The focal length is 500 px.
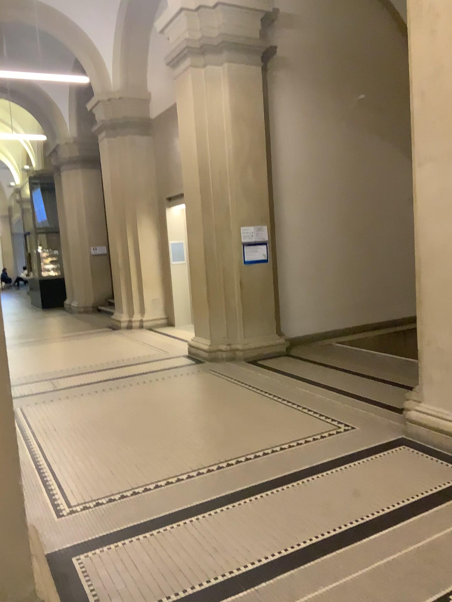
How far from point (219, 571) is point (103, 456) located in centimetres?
171

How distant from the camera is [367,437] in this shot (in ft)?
12.7

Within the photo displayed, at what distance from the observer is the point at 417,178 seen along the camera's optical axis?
12.0 feet

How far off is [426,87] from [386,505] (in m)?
2.77

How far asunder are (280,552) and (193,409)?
231 cm

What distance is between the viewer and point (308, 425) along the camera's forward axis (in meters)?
4.20

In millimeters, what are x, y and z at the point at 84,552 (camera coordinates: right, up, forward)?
(-730, -1346, 2613)

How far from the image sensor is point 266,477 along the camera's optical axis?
3334mm

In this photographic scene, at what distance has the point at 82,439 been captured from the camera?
417 centimetres

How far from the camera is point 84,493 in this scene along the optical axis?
127 inches

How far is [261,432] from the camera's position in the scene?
412 centimetres

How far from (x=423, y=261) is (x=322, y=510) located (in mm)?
1934

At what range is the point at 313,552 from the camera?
8.14ft

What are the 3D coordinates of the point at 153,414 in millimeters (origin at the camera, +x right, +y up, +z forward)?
(-670, -1113, 4672)

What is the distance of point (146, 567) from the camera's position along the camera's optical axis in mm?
2439

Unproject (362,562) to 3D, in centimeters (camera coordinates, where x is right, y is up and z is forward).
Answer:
(65, -128, 239)

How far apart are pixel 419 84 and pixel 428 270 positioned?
1324 mm
